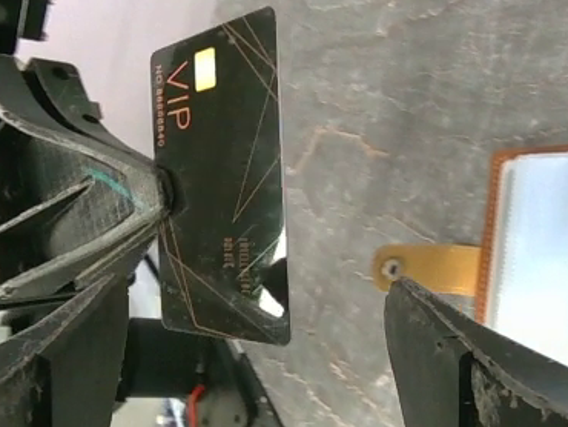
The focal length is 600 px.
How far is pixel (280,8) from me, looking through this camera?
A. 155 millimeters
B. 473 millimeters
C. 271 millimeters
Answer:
B
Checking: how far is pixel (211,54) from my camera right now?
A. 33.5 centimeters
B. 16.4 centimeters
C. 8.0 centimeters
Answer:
B
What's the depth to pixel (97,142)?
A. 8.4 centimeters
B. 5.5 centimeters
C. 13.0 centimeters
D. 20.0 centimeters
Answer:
D
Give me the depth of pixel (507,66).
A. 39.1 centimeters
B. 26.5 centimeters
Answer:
B
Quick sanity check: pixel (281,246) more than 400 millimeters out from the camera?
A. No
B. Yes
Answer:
A
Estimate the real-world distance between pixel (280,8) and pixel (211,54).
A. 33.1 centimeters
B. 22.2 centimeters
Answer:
A
